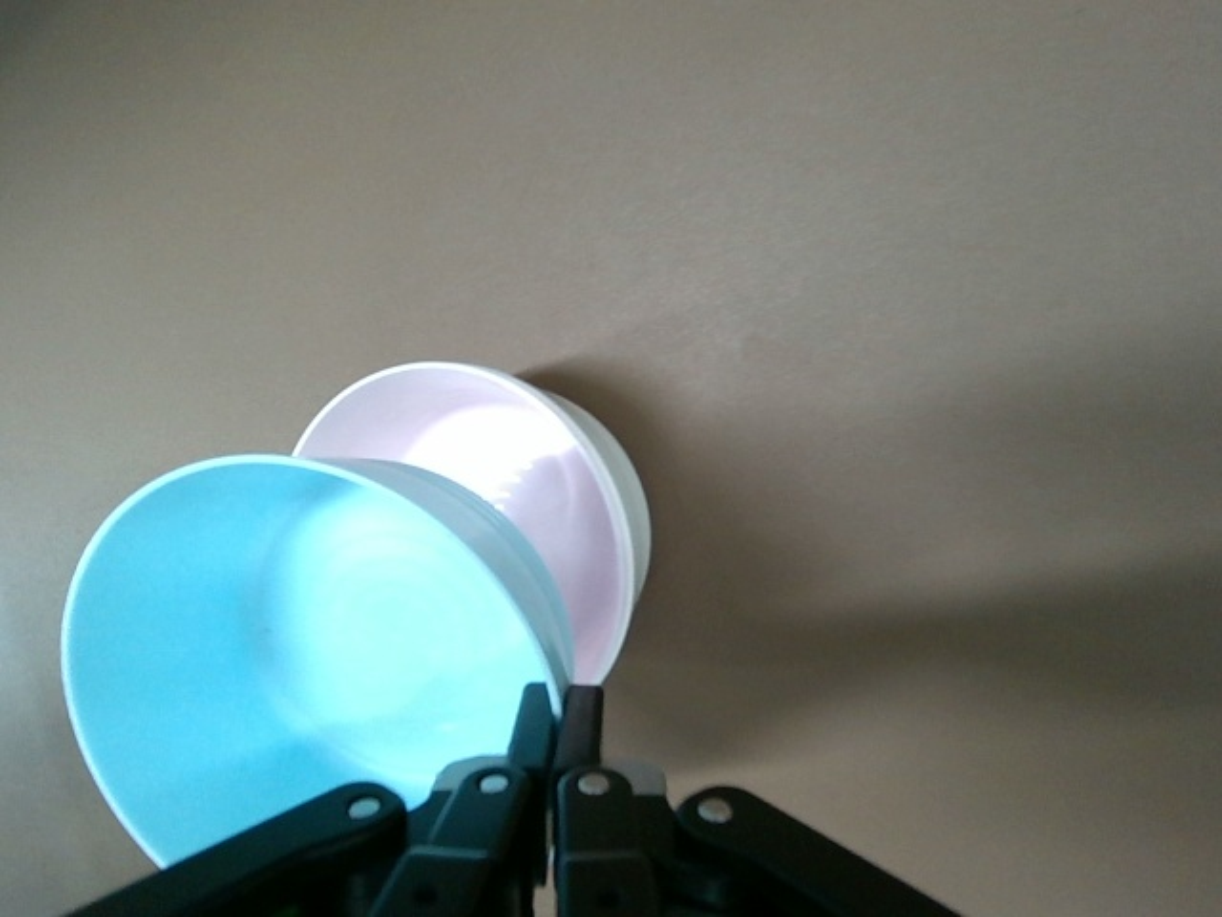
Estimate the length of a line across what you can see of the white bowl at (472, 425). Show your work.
Physical size ~ 11.6 cm
Opposite edges: (370, 376), (638, 592)
Size in the image = sqrt((638 - 370)**2 + (592 - 376)**2) = 344 px
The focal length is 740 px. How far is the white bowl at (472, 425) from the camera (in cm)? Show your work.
Distance = focal length * physical size / size in the image = 740 * 11.6 / 344 = 25.0 cm
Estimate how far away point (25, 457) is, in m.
0.402
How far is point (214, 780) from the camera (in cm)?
17.8
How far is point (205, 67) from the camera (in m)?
0.311
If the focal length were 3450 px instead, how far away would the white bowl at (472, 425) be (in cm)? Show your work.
Distance = focal length * physical size / size in the image = 3450 * 11.6 / 344 = 116.3 cm
